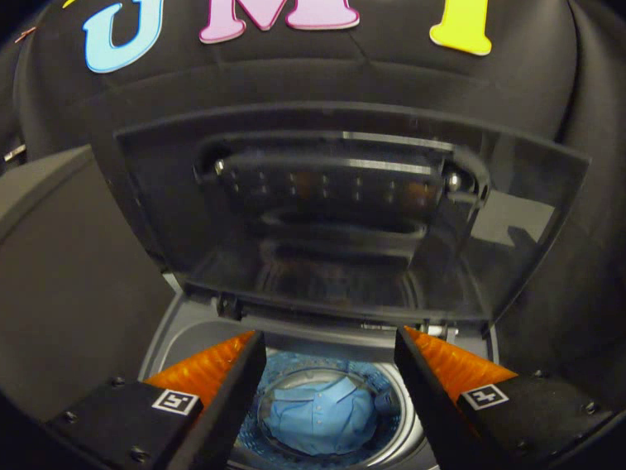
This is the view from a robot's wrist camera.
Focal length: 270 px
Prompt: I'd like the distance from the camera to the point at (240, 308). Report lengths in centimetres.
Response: 29 centimetres.

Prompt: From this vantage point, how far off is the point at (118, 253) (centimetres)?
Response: 23 centimetres.

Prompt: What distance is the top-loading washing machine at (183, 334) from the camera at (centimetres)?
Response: 27 centimetres.

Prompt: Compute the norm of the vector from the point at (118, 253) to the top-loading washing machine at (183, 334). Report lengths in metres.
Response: 0.13 metres.

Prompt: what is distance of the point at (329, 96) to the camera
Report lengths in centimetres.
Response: 54 centimetres.

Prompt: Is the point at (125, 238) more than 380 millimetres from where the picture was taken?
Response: No.

